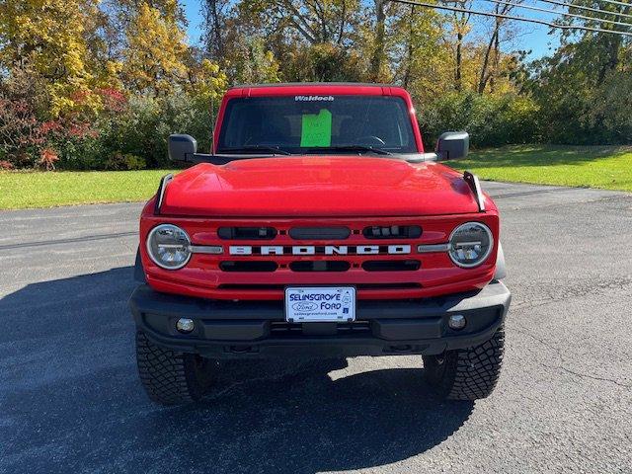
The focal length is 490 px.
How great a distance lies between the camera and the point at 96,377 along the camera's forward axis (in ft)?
10.6

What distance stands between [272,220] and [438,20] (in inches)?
1292

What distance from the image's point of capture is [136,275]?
8.38 ft

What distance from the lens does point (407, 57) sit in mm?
31125

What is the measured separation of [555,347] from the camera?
3.60 m

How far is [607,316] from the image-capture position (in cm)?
417

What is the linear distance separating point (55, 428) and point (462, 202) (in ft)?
8.11

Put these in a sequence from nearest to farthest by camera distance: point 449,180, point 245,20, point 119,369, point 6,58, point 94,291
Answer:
point 449,180 → point 119,369 → point 94,291 → point 6,58 → point 245,20

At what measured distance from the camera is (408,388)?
9.98 feet

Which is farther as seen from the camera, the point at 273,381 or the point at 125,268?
the point at 125,268

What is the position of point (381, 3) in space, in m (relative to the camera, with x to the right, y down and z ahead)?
(4.16, -14.78, 30.86)

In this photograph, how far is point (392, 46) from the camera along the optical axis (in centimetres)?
3088

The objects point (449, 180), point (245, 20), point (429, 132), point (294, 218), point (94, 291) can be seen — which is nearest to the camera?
point (294, 218)

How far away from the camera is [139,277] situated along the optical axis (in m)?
2.52

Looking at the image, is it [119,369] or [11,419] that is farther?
[119,369]

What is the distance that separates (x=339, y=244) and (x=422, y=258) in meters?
0.40

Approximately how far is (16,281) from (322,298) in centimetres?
460

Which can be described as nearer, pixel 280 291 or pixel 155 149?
pixel 280 291

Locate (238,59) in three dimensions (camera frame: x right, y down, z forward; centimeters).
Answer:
(-413, -943, 2595)

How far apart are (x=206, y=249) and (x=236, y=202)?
26cm

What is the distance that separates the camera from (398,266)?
2.34 meters

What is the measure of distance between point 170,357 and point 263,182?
1066mm

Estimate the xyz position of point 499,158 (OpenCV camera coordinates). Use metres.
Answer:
(8.69, -3.73, 23.14)
